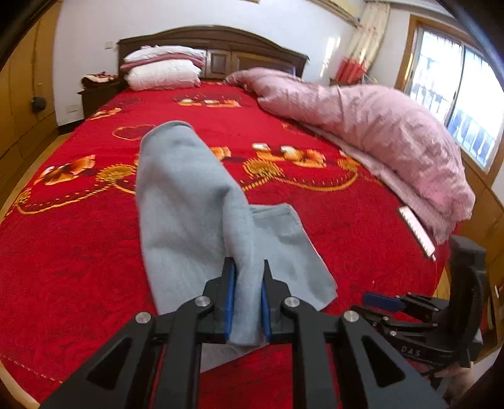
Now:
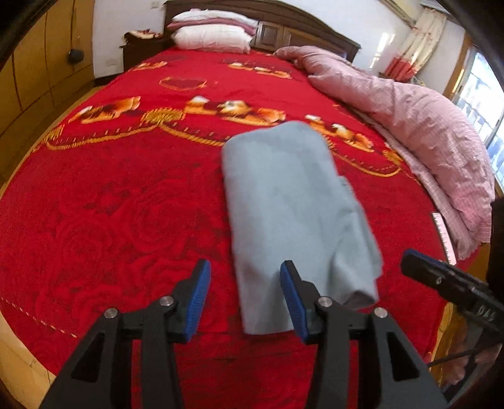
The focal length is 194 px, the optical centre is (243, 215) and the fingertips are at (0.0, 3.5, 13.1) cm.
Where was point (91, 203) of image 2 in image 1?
[64, 268]
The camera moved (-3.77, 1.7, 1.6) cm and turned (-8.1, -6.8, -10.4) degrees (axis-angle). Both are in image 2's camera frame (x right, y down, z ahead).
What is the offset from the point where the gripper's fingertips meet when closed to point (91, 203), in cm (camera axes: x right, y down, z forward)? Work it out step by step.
In image 1: (64, 268)
Lens distortion: too large to triangulate
Estimated depth: about 17.2 cm
Right of the camera: about -17.5 cm
Down from the camera: about -1.4 cm
Offset = (right, down, depth) - fingertips = (-17.5, -1.4, 17.2) - (0.0, 3.5, 13.1) = (-17.5, -4.9, 4.1) cm
Is that point where the fingertips would close? no
